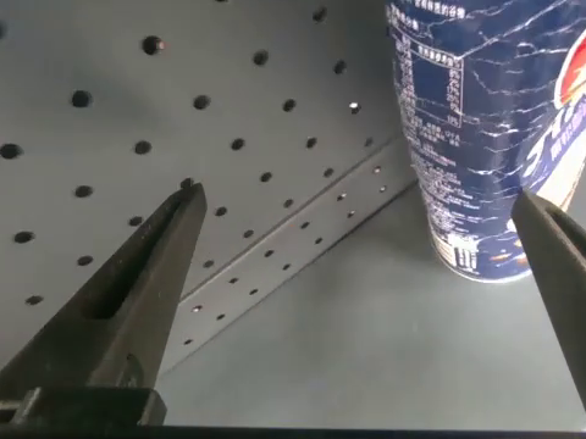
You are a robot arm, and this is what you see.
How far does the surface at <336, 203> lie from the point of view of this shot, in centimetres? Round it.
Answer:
Around 23 cm.
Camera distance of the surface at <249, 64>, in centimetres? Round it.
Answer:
14 cm.
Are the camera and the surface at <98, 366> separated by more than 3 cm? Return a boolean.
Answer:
True
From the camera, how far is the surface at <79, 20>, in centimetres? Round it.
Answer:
Depth: 11 cm.
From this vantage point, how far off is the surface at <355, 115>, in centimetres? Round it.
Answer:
That's 19 cm.
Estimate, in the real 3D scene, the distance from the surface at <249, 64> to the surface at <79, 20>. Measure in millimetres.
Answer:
Around 52 mm, point to point.
